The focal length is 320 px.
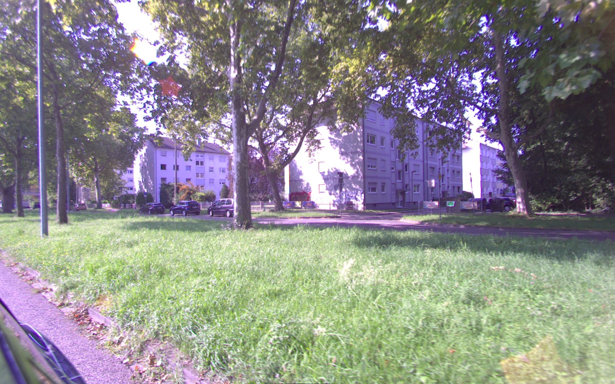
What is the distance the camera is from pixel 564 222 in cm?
1505

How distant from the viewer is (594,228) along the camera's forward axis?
13.4 metres

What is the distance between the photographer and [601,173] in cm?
2039

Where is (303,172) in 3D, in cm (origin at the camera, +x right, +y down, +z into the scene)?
(4, -234, 4198)

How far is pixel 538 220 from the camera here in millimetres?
16746

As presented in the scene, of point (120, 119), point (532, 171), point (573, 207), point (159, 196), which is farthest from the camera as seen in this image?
point (159, 196)

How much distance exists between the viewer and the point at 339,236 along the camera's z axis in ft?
29.0

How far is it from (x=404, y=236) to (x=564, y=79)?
5.91m

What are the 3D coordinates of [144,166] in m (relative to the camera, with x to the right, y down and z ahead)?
(-34.44, -5.20, 69.73)

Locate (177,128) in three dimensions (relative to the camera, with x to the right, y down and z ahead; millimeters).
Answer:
(-11652, -5641, 29810)

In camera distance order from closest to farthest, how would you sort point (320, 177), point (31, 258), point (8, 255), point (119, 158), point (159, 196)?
point (31, 258), point (8, 255), point (320, 177), point (159, 196), point (119, 158)

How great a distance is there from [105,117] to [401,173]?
117ft

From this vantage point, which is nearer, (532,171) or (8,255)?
(8,255)

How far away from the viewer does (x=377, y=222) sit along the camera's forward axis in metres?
19.8

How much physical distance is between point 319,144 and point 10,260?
91.8 ft

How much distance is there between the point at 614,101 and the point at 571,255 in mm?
18305

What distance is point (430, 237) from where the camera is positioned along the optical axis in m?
8.59

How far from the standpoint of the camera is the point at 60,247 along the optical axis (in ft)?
25.4

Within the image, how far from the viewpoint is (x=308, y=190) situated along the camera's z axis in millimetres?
41308

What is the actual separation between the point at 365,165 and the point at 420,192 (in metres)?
14.6

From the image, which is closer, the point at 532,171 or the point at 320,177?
the point at 532,171

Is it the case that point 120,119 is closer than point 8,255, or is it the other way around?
point 8,255

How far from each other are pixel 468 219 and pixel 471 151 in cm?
5865
